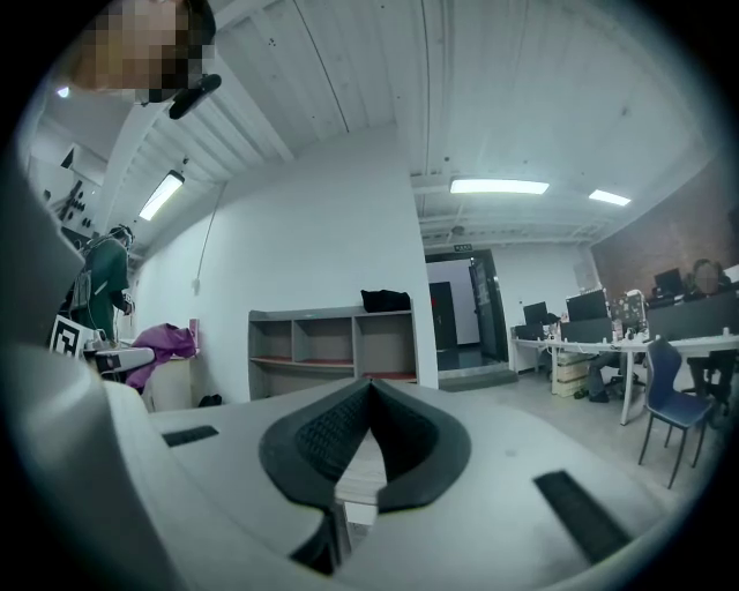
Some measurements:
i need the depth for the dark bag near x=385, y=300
780mm
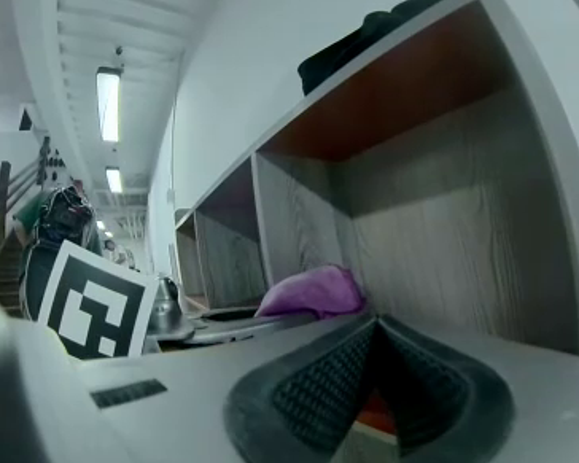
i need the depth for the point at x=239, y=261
569mm
